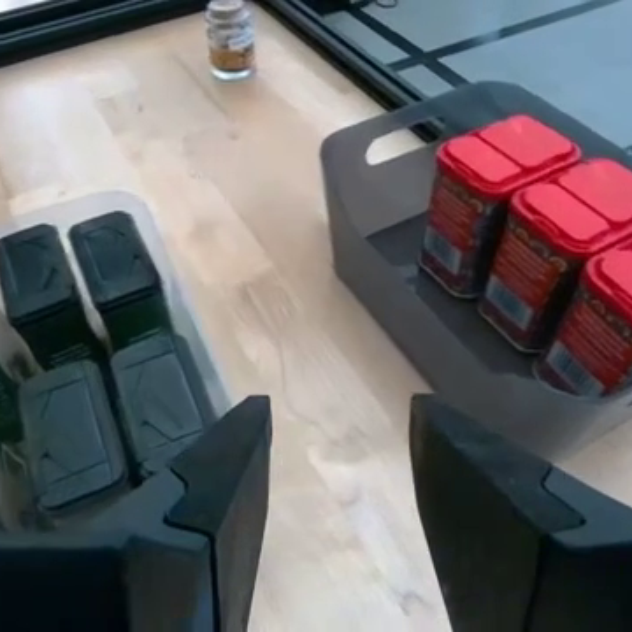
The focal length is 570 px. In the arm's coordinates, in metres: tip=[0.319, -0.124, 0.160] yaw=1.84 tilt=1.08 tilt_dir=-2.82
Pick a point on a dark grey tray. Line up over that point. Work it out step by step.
Dark grey tray: pixel (476, 369)
Spot straight below the gripper: (346, 625)
Error right in the picture ≈ 0.061 m
Error up in the picture ≈ 0.086 m
Picture right, in the arm's axes = (cos(yaw), sin(yaw)) = (cos(1.84), sin(1.84)) = (-0.266, 0.964)
Picture up, in the arm's axes = (-sin(yaw), cos(yaw)) = (-0.964, -0.266)
Move = error right × picture right + error up × picture up = 0.061 × (-0.266, 0.964) + 0.086 × (-0.964, -0.266) = (-0.099, 0.036) m
Goal = tip + move = (0.319, -0.124) + (-0.099, 0.036) = (0.220, -0.088) m
Length of the move = √((-0.099)² + 0.036²) = 0.105 m
Lined up before moving (within 0.02 m)? 0.105 ≥ 0.02, so no
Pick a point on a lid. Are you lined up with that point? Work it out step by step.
Lid: pixel (596, 204)
Spot straight below the gripper: (346, 625)
Error right in the picture ≈ 0.127 m
Error up in the picture ≈ 0.155 m
Picture right, in the arm's axes = (cos(yaw), sin(yaw)) = (cos(1.84), sin(1.84)) = (-0.266, 0.964)
Picture up, in the arm's axes = (-sin(yaw), cos(yaw)) = (-0.964, -0.266)
Move = error right × picture right + error up × picture up = 0.127 × (-0.266, 0.964) + 0.155 × (-0.964, -0.266) = (-0.183, 0.081) m
Goal = tip + move = (0.319, -0.124) + (-0.183, 0.081) = (0.136, -0.043) m
Length of the move = √((-0.183)² + 0.081²) = 0.200 m
Lined up (within 0.02 m)? 0.200 ≥ 0.02, so no
